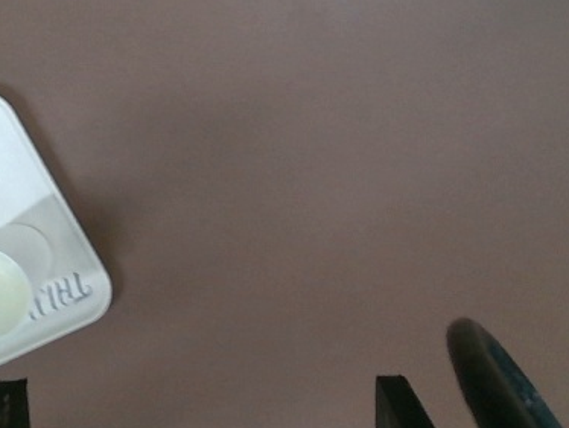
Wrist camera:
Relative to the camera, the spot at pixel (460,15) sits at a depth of 18.2 inches.
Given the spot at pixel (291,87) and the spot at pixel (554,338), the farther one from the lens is the spot at pixel (554,338).
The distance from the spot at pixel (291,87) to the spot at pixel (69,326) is 11.1 inches.
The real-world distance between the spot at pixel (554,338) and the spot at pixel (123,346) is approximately 15.1 inches.
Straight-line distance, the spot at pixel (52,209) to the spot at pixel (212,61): 7.2 inches.
